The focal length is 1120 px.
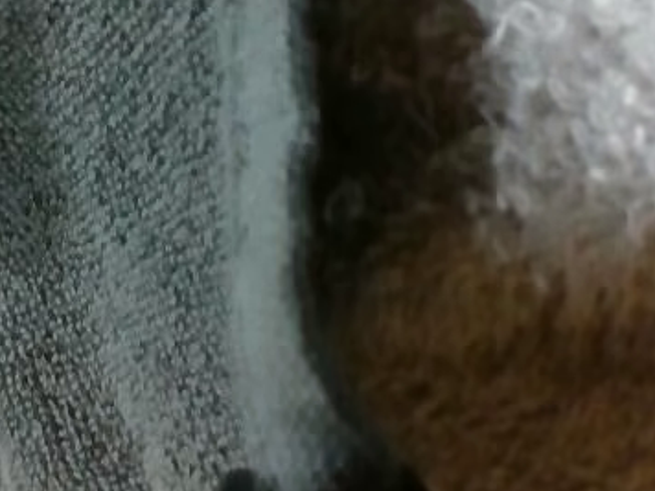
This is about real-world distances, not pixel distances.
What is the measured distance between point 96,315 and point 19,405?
0.03m

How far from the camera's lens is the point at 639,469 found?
0.378ft

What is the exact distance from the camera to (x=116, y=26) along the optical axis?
13.1 cm

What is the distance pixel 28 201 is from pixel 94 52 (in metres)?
0.03

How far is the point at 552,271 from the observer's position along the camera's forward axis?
11.5cm

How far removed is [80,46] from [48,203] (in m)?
0.02

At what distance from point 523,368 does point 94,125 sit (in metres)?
0.06

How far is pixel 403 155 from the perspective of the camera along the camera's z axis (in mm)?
109

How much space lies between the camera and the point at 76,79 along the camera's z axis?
13.9 cm

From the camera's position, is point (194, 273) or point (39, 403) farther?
point (39, 403)

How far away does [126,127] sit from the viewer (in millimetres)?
135

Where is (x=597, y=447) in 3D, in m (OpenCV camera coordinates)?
(0.028, 0.021, 0.118)

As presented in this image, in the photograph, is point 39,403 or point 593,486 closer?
point 593,486

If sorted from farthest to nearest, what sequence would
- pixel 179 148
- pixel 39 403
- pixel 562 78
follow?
pixel 39 403
pixel 179 148
pixel 562 78

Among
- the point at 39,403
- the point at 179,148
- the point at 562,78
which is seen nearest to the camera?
the point at 562,78

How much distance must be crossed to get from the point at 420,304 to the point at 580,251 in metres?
0.02

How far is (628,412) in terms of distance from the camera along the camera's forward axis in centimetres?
11.4

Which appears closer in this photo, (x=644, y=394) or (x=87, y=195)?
(x=644, y=394)

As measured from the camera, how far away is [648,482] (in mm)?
115

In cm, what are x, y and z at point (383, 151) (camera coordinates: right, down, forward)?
(0.5, -0.9, 11.0)

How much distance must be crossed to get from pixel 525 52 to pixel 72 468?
0.292ft

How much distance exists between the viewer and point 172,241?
134mm

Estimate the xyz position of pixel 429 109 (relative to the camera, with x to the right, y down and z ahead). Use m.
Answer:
(0.010, -0.013, 0.106)
